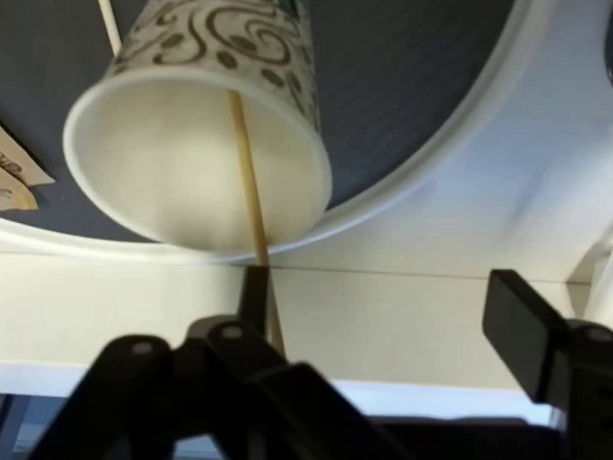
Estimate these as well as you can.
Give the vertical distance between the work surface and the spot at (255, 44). It's 0.111 metres up.
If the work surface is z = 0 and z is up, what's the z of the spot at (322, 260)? Its height is 0.000 metres.
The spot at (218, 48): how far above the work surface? Its height is 0.119 metres.
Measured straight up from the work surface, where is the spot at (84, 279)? Its height is 0.021 metres.
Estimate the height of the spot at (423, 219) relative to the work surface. It's 0.000 metres up.
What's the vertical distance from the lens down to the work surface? The camera is at 0.250 metres.
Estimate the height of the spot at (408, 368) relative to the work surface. Its height is 0.084 metres.
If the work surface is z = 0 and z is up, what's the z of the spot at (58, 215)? Its height is 0.021 metres.
